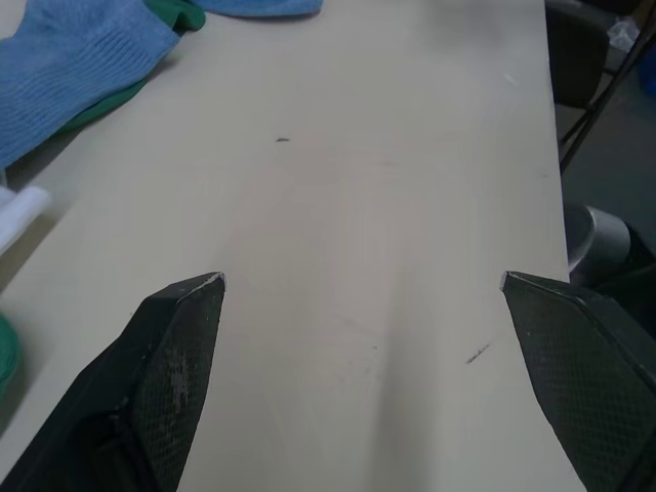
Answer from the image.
Looking through the camera, the spot at pixel 55,252 is about 18cm away.
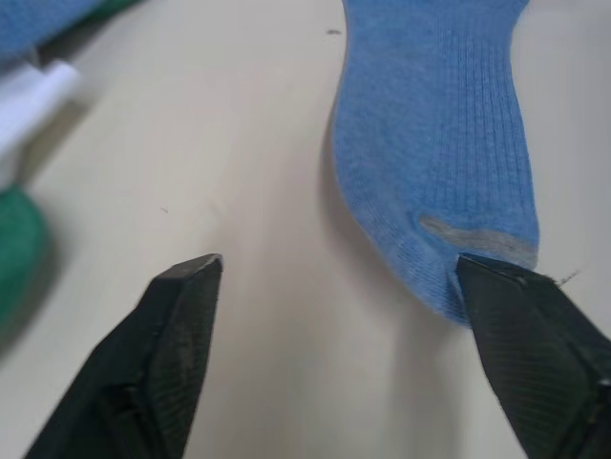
Looking through the camera, the spot at pixel 51,213 is about 14cm away.
